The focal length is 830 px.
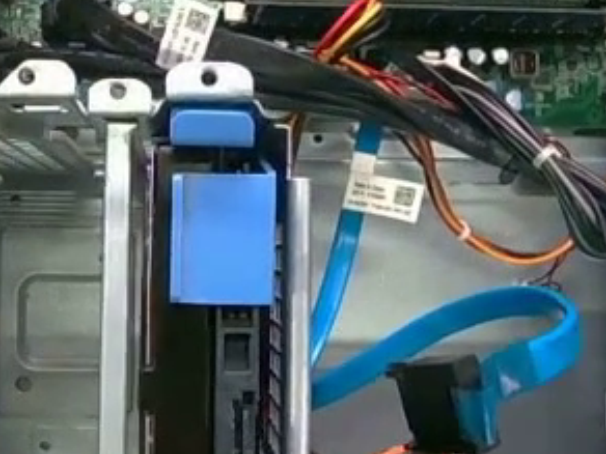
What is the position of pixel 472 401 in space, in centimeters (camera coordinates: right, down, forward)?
(3.5, 3.7, 18.2)

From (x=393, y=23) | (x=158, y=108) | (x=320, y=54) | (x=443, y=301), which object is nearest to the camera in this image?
(x=158, y=108)

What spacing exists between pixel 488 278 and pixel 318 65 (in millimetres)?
137

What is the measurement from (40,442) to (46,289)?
5.8 cm

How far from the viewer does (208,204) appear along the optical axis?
0.162 metres

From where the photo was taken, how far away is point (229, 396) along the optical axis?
0.548 feet

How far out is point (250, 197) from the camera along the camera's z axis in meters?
0.164

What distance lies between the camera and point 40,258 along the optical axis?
1.003 ft

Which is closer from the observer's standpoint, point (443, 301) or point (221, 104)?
point (221, 104)

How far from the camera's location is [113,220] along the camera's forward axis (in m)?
0.163

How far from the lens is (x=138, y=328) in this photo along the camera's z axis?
0.547ft

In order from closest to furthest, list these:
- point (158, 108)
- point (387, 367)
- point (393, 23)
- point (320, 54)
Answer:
point (158, 108) → point (387, 367) → point (320, 54) → point (393, 23)

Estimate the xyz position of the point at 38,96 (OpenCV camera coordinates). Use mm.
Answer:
(-52, -26, 156)

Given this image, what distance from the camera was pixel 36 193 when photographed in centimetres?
30.4

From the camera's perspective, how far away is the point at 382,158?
269mm

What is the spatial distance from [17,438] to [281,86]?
0.170 m

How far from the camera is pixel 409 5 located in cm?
28.6

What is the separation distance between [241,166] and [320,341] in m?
0.101

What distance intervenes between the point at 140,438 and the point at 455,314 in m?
0.085

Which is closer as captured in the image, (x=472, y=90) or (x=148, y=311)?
(x=148, y=311)

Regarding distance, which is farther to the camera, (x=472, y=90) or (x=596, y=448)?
(x=596, y=448)

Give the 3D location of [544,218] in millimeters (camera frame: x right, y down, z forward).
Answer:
(93, -4, 334)

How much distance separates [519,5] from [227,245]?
0.176 metres
